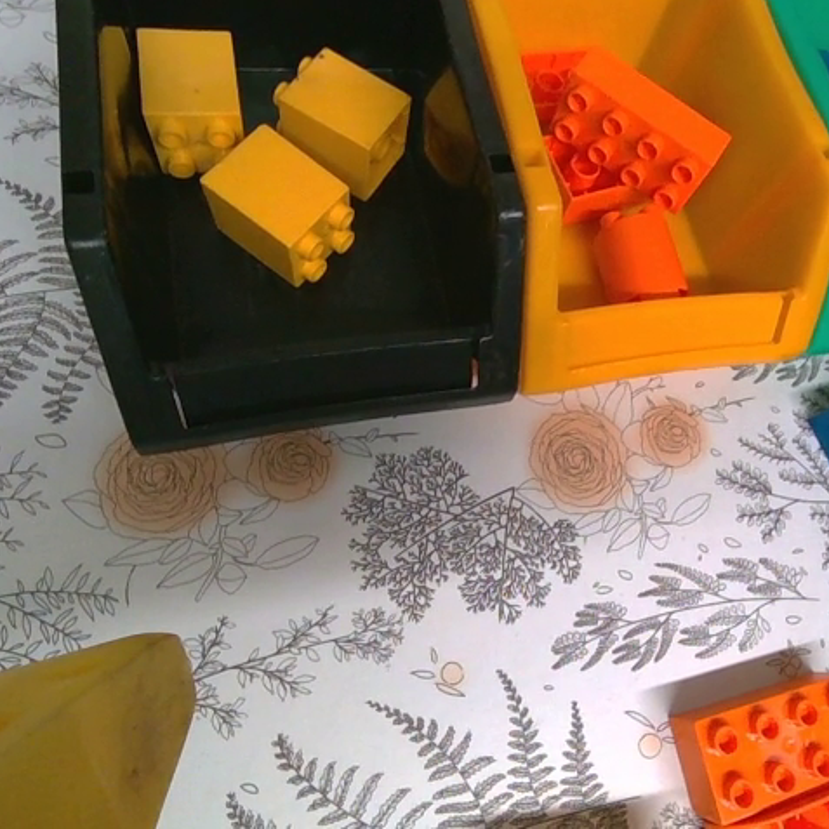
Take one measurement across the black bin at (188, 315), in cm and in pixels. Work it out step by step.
Real size ≈ 11.8 cm
Edge pixels: (65, 224), (522, 212)
Size in pixels = √((522 - 65)² + (224 - 212)²) = 457 px
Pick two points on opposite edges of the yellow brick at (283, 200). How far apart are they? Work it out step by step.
Real size ≈ 4.1 cm
Edge pixels: (246, 251), (313, 162)
Size in pixels = √((313 - 246)² + (251 - 162)²) = 111 px
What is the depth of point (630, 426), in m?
0.27
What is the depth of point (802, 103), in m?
0.24
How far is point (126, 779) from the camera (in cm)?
8.0
